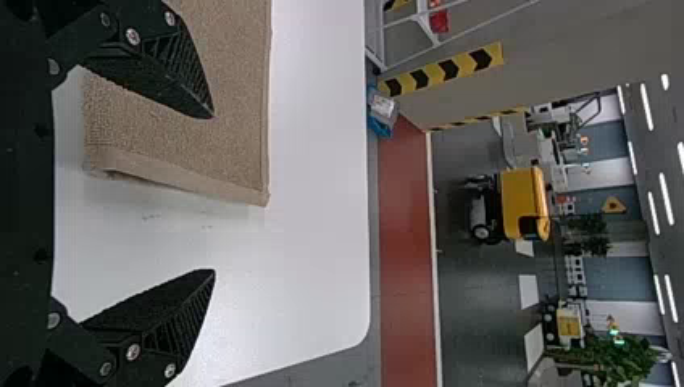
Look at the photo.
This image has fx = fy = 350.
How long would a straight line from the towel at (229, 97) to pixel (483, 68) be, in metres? ~2.03 meters.
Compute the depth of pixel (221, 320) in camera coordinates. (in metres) ~0.31 meters.
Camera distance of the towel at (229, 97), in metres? ~0.34 meters.
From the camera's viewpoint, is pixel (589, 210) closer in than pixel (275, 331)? No.
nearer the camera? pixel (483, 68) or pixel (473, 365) Pixel (483, 68).
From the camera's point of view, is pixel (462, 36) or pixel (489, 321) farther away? Pixel (489, 321).
